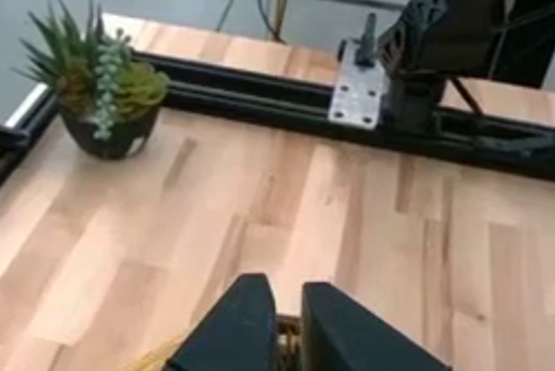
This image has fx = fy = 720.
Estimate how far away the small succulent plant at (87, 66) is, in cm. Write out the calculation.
Real span ≈ 13.8 cm
Edge pixels: (35, 14), (137, 116)
Span in pixels = √((137 − 35)² + (116 − 14)²) = 144 px
Depth = focal length × real span / span in pixels = 720 × 13.8 / 144 = 69.0 cm
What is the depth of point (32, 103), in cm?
73.5
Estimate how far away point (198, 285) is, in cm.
59.0
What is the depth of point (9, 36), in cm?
256.8
